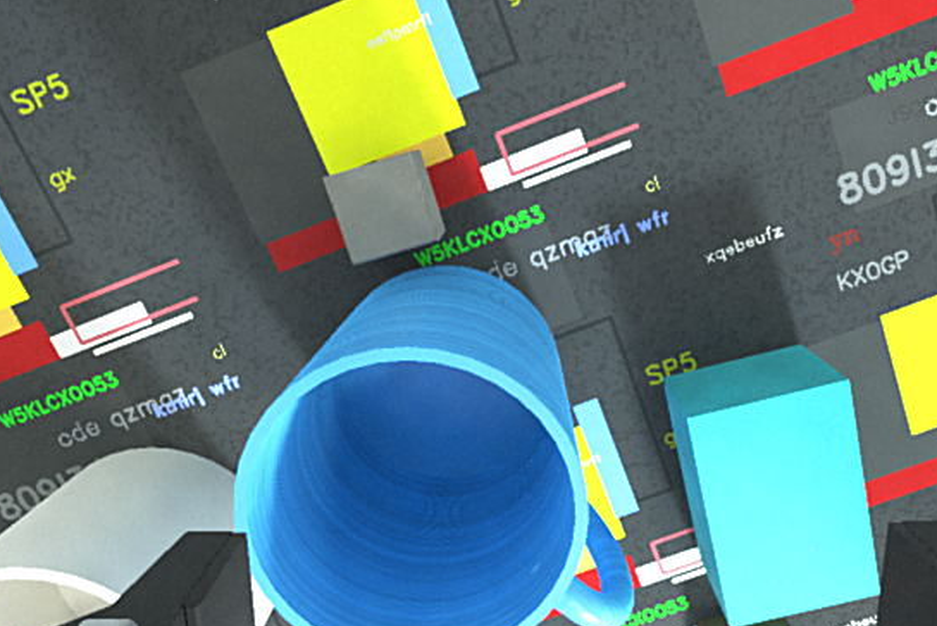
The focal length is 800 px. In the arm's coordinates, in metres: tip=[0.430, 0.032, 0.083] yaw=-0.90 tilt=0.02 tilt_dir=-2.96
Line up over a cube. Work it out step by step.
Cube: at (384, 207)
Going straight down, the gripper lands at: (537, 331)
Error right in the image ~ -0.048 m
Error up in the image ~ 0.046 m
Image right, in the arm's axes = (cos(yaw), sin(yaw)) = (cos(-0.90), sin(-0.90)) = (0.622, -0.783)
Image up, in the arm's axes = (-sin(yaw), cos(yaw)) = (0.783, 0.622)
Move = error right * image right + error up * image up = -0.048 * (0.622, -0.783) + 0.046 * (0.783, 0.622) = (0.006, 0.066) m
New position = tip + move = (0.430, 0.032) + (0.006, 0.066) = (0.436, 0.098) m
Length of the move = sqrt(0.006**2 + 0.066**2) = 0.066 m
Lined up before the move (within 0.02 m)? 0.066 >= 0.02, so no
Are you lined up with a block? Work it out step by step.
Block: at (774, 483)
Going straight down, the gripper lands at: (537, 331)
Error right in the image ~ 0.075 m
Error up in the image ~ -0.042 m
Image right, in the arm's axes = (cos(yaw), sin(yaw)) = (cos(-0.90), sin(-0.90)) = (0.622, -0.783)
Image up, in the arm's axes = (-sin(yaw), cos(yaw)) = (0.783, 0.622)
Move = error right * image right + error up * image up = 0.075 * (0.622, -0.783) + (-0.042) * (0.783, 0.622) = (0.014, -0.085) m
New position = tip + move = (0.430, 0.032) + (0.014, -0.085) = (0.444, -0.053) m
Length of the move = sqrt(0.014**2 + (-0.085)**2) = 0.086 m
Lined up (within 0.02 m)? 0.086 >= 0.02, so no
